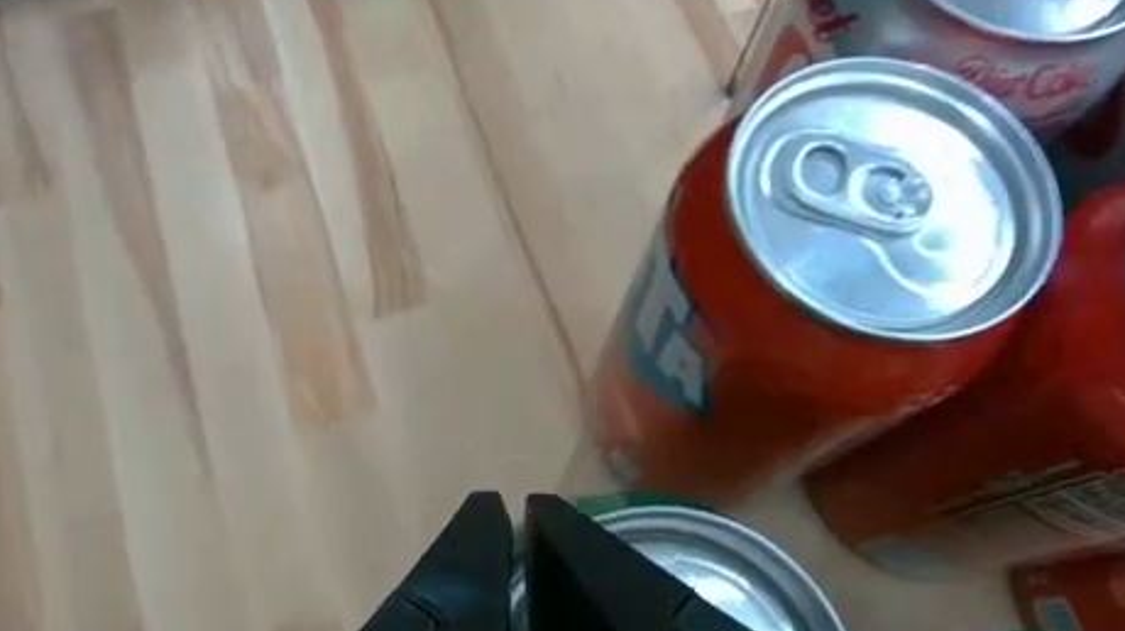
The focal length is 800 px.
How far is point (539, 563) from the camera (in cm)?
9.2
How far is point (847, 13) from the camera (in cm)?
15.9
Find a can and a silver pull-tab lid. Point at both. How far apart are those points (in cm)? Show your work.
Can: pixel (847, 260), depth ≈ 13.0 cm
Silver pull-tab lid: pixel (896, 209), depth ≈ 13.2 cm
Gap in the image plane ≈ 1.3 cm
Depth gap = 13.2 - 13.0 = 0.2 cm
Total distance = sqrt(gap in the image plane^2 + depth gap^2) = sqrt(1.3^2 + 0.2^2) = 1.3 cm
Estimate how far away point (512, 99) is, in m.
0.46
